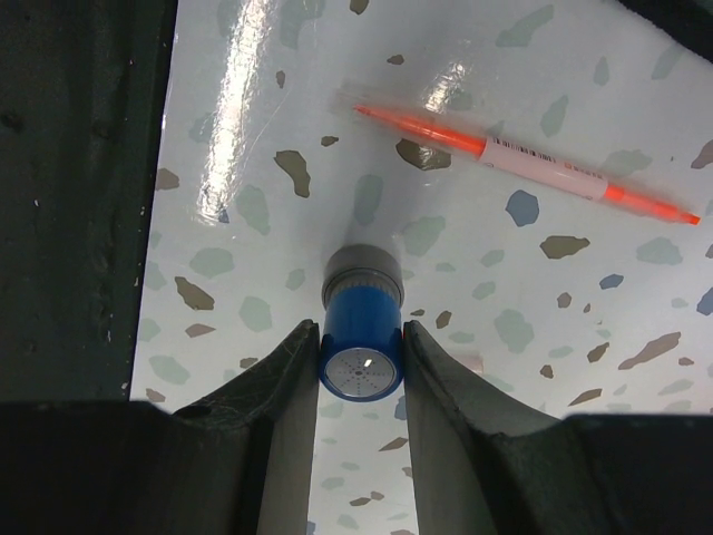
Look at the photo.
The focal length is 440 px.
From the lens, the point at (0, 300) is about 185 mm away.
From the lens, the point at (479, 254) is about 181 mm away.
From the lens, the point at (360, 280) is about 155 mm away.
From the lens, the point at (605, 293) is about 192 mm away.
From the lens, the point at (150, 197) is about 165 mm away.
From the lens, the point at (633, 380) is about 221 mm away.
